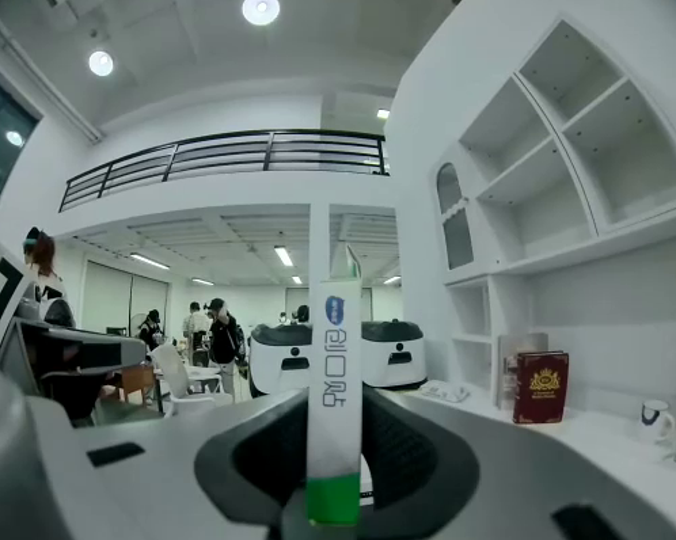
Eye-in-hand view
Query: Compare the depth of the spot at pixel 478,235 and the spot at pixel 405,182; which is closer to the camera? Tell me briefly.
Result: The spot at pixel 478,235 is closer to the camera.
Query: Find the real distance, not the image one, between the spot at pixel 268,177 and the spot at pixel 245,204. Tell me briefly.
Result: About 0.43 meters, straight-line.
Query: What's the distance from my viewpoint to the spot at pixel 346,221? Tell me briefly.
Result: It's about 2.96 meters away.
